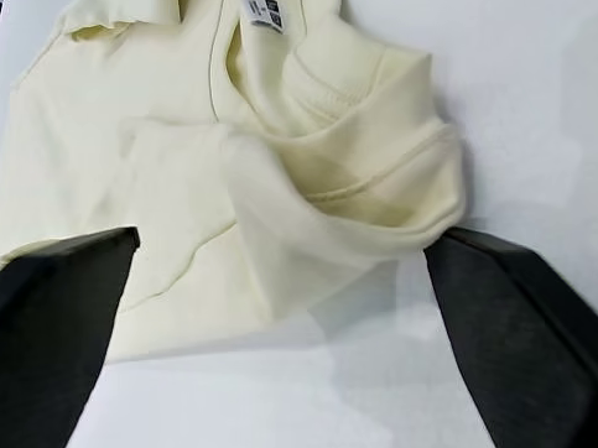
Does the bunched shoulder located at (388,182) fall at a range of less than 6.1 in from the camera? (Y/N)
Y

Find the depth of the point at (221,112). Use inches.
5.9 in

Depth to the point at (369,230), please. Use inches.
3.4 in

